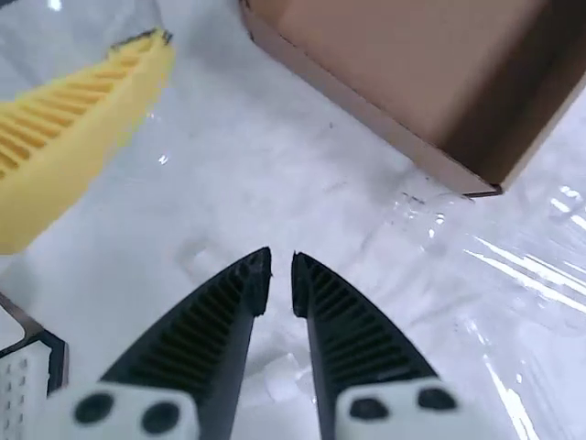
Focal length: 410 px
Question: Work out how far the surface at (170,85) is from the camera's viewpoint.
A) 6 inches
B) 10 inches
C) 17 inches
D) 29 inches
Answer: B

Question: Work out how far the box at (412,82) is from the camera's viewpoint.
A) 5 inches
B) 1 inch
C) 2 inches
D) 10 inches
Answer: D

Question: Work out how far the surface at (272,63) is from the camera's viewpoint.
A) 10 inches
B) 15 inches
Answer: A

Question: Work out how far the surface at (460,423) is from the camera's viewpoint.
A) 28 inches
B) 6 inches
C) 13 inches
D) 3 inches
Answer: D

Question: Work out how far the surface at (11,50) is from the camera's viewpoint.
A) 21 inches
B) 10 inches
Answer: B

